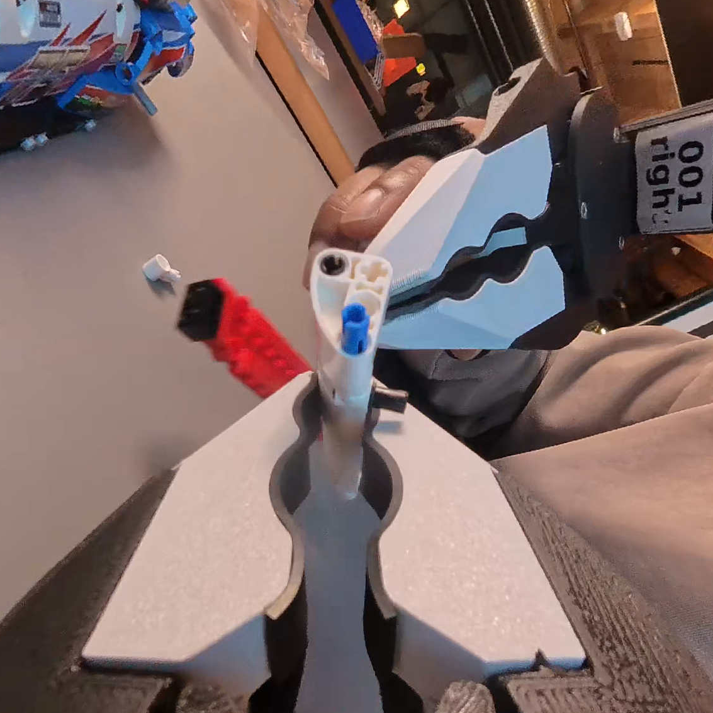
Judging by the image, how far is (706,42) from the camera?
3762 mm

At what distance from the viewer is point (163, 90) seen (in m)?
0.327

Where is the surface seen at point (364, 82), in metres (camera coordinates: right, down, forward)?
(0.021, -1.230, 2.567)

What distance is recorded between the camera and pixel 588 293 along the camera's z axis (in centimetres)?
20.6

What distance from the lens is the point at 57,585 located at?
6.7 cm

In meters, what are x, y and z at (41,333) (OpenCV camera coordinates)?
(-0.092, -0.005, 0.145)

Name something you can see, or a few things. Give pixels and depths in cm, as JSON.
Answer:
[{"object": "red beam", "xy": [250, 336], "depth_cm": 15.1}, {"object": "white lego panel", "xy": [350, 292], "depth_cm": 9.8}]

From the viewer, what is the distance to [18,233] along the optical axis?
0.158 metres

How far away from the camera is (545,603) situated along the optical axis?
0.068m

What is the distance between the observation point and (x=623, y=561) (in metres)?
0.261

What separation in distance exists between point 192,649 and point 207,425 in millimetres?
138

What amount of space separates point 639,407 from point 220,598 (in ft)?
1.250

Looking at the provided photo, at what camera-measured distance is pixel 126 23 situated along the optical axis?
0.666 ft
